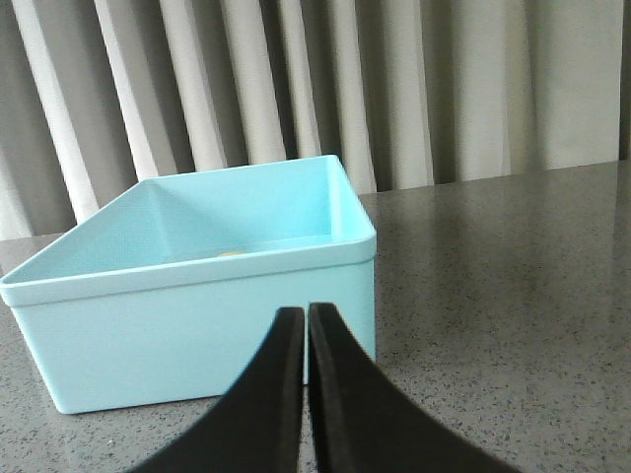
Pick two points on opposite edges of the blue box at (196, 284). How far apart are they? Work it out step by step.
Real size ~ 22.0 cm
Edge pixels: (12, 308), (373, 262)
Apparent size = sqrt((373 - 12)**2 + (308 - 262)**2) = 364 px
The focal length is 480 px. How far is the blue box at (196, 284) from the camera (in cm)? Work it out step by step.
Distance = focal length * real size / apparent size = 480 * 22.0 / 364 = 29.0 cm
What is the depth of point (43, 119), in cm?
76.8
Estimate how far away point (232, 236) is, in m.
0.607
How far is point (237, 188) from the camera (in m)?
0.590
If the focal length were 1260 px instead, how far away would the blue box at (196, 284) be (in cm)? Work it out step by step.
Distance = focal length * real size / apparent size = 1260 * 22.0 / 364 = 76.2 cm
